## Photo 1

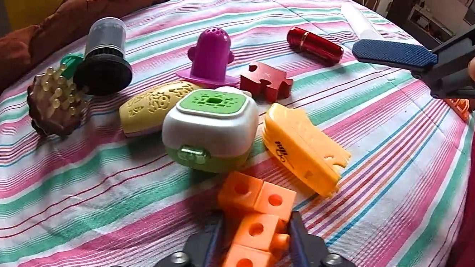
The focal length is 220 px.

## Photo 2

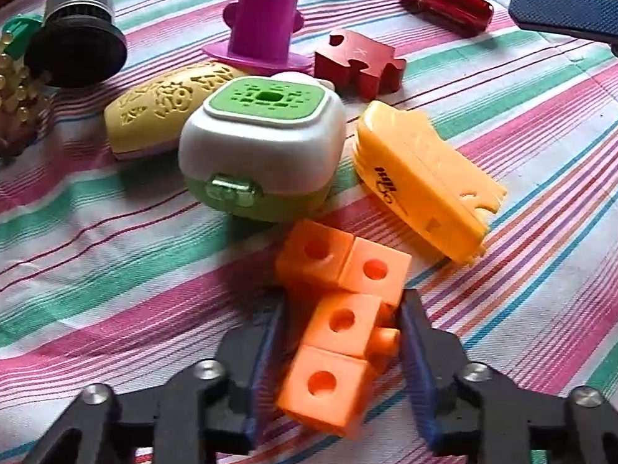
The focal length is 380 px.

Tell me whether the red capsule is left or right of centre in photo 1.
right
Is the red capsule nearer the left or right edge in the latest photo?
right
